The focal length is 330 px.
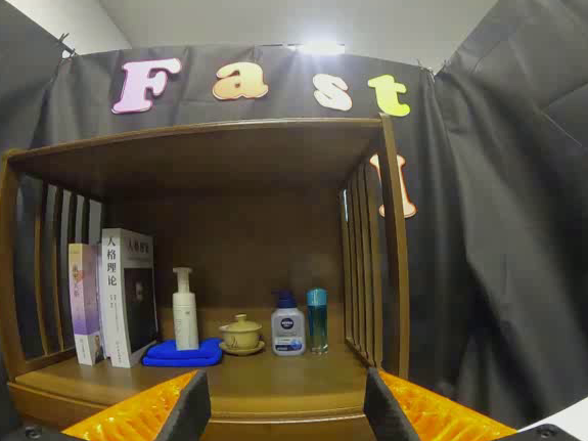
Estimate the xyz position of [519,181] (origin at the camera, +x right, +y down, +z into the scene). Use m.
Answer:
(0.732, -0.159, 0.909)

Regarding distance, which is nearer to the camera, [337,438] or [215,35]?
[337,438]

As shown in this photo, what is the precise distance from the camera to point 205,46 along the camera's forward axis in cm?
149.9

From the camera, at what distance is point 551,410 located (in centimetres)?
51.7

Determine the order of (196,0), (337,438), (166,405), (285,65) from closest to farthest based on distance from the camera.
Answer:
(166,405) < (337,438) < (285,65) < (196,0)

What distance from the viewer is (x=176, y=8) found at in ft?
8.019

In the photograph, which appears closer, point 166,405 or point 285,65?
point 166,405

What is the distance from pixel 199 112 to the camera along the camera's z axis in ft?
4.507

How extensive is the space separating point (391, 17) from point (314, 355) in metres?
3.156

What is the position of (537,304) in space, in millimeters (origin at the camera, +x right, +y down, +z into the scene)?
(666, 249, 713)

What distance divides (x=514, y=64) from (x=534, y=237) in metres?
0.724

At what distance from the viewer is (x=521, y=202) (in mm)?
895

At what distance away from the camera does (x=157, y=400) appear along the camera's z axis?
0.347ft

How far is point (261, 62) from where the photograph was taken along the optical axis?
1.529 meters

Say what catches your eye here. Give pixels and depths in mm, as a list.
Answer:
- lidded cup (240, 335): 571 mm
- pump bottle (186, 312): 570 mm
- blue cloth (183, 355): 504 mm
- wooden cabinet (207, 169): 535 mm
- bench (288, 382): 431 mm
- white bottle (288, 327): 575 mm

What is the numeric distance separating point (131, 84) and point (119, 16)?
2198 millimetres

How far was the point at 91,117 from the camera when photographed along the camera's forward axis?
1.198m

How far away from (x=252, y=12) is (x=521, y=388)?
3502mm
